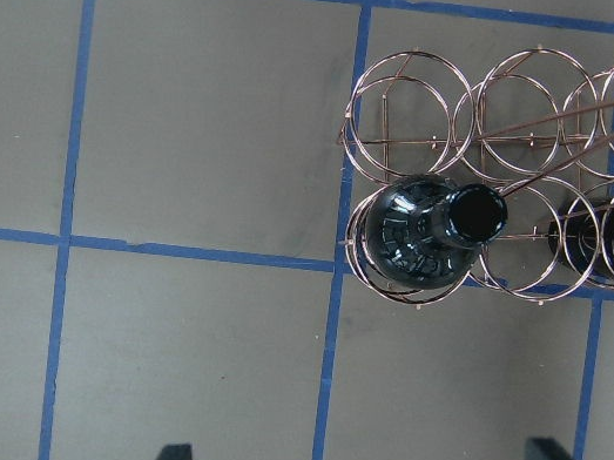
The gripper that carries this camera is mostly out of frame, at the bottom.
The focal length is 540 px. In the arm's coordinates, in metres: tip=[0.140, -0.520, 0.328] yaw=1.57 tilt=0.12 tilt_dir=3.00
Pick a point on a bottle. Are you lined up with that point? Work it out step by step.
Bottle: pixel (412, 228)
Spot straight below the gripper: (324, 325)
Error right in the picture ≈ 0.046 m
Error up in the picture ≈ 0.075 m
Picture right, in the arm's axes = (cos(yaw), sin(yaw)) = (cos(1.57), sin(1.57)) = (0.001, 1.000)
Picture up, in the arm's axes = (-sin(yaw), cos(yaw)) = (-1.000, 0.001)
Move = error right × picture right + error up × picture up = 0.046 × (0.001, 1.000) + 0.075 × (-1.000, 0.001) = (-0.075, 0.046) m
Target = tip + move = (0.140, -0.520) + (-0.075, 0.046) = (0.065, -0.474) m
Distance to move = √((-0.075)² + 0.046²) = 0.088 m
Lined up (within 0.02 m)? 0.088 ≥ 0.02, so no
